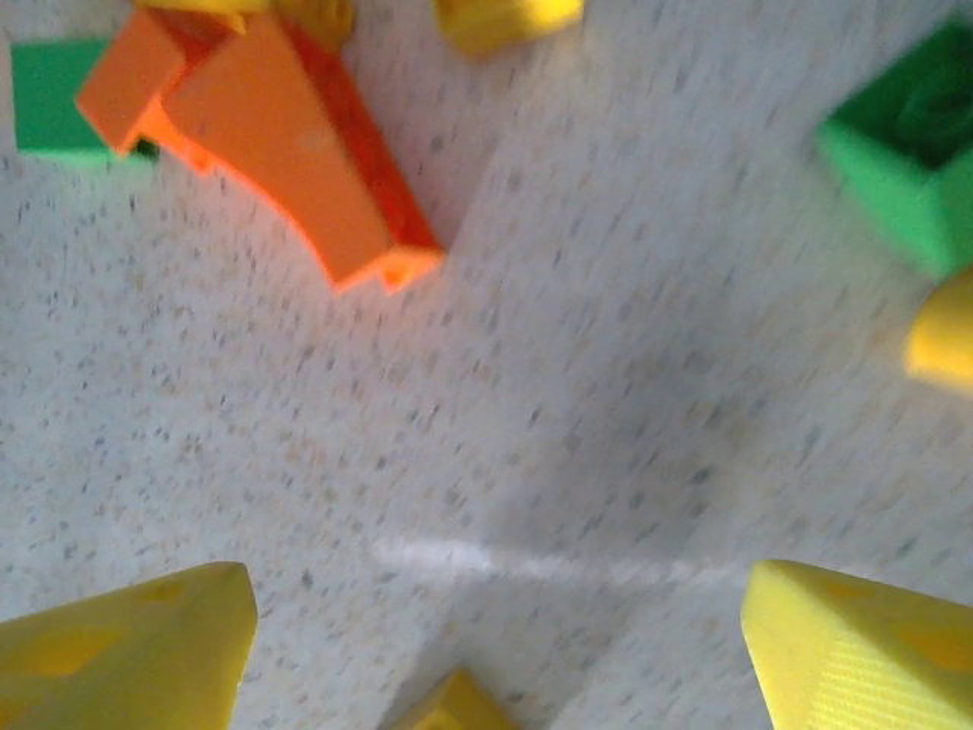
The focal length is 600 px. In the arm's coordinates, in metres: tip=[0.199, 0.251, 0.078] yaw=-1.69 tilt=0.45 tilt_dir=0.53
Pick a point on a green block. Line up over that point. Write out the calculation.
Green block: pixel (909, 165)
Where the gripper would land: (570, 473)
Error right in the image: about 0.067 m
Error up in the image: about 0.069 m
Image right, in the arm's axes = (cos(yaw), sin(yaw)) = (cos(-1.69), sin(-1.69)) = (-0.119, -0.993)
Image up, in the arm's axes = (-sin(yaw), cos(yaw)) = (0.993, -0.119)
Move = error right * image right + error up * image up = 0.067 * (-0.119, -0.993) + 0.069 * (0.993, -0.119) = (0.061, -0.075) m
New position = tip + move = (0.199, 0.251) + (0.061, -0.075) = (0.260, 0.176) m
Distance to move = sqrt(0.061^2 + (-0.075)^2) = 0.097 m
Lined up before moving (within 0.02 m)? 0.097 >= 0.02, so no
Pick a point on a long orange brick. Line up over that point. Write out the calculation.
Long orange brick: pixel (282, 145)
Where the gripper would land: (570, 473)
Error right in the image: about -0.060 m
Error up in the image: about 0.082 m
Image right, in the arm's axes = (cos(yaw), sin(yaw)) = (cos(-1.69), sin(-1.69)) = (-0.119, -0.993)
Image up, in the arm's axes = (-sin(yaw), cos(yaw)) = (0.993, -0.119)
Move = error right * image right + error up * image up = -0.060 * (-0.119, -0.993) + 0.082 * (0.993, -0.119) = (0.089, 0.050) m
New position = tip + move = (0.199, 0.251) + (0.089, 0.050) = (0.288, 0.301) m
Distance to move = sqrt(0.089^2 + 0.050^2) = 0.102 m
Lined up before moving (within 0.02 m)? 0.102 >= 0.02, so no
